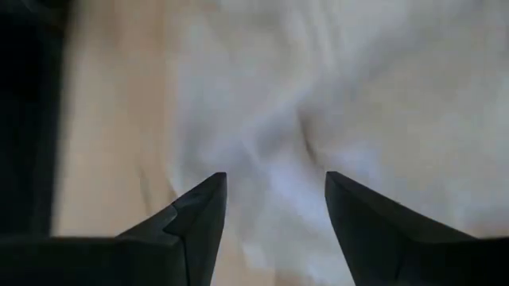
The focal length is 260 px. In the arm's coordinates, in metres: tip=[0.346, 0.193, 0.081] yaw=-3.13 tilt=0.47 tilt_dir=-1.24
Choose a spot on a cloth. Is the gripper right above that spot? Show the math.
Cloth: at (334, 119)
Spot straight below the gripper: (286, 177)
Error right in the image ~ 0.035 m
Error up in the image ~ 0.042 m
Image right, in the arm's axes = (cos(yaw), sin(yaw)) = (cos(-3.13), sin(-3.13)) = (-1.000, -0.012)
Image up, in the arm's axes = (-sin(yaw), cos(yaw)) = (0.012, -1.000)
Move = error right * image right + error up * image up = 0.035 * (-1.000, -0.012) + 0.042 * (0.012, -1.000) = (-0.034, -0.042) m
Goal = tip + move = (0.346, 0.193) + (-0.034, -0.042) = (0.312, 0.151) m
Distance to move = sqrt((-0.034)**2 + (-0.042)**2) = 0.054 m
Lined up (within 0.02 m)? 0.054 >= 0.02, so no
